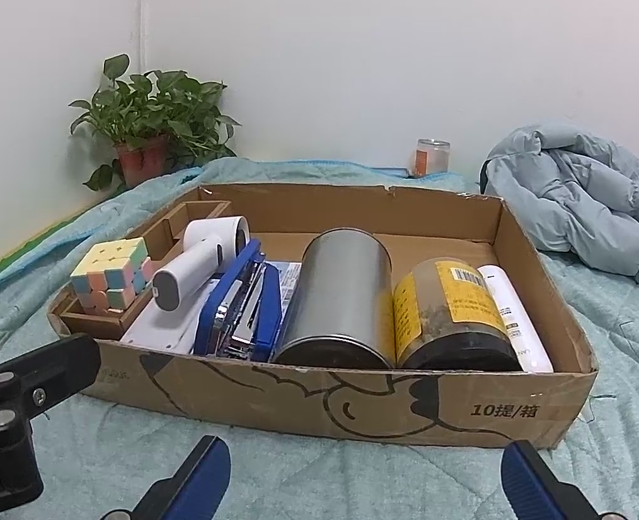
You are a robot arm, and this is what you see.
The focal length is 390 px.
[request] Checking: how far is the yellow-labelled jar seen at (450, 313) from my camera right now?
[reply] 23.7 centimetres.
[request] Checking: how far is the shallow cardboard box seen at (362, 401) from my camera right now?
[reply] 22.8 centimetres.
[request] Checking: how far is point (309, 477) from my camera right now?
[reply] 22.3 centimetres.
[request] Checking: how far is the white tube seen at (516, 316) from my camera right now?
[reply] 29.7 centimetres.
[request] Checking: how far is the blue stapler seen at (239, 307) from my camera right now?
[reply] 28.3 centimetres.
[request] Checking: how far is the silver can seen at (339, 300) from my camera right now?
[reply] 26.1 centimetres.
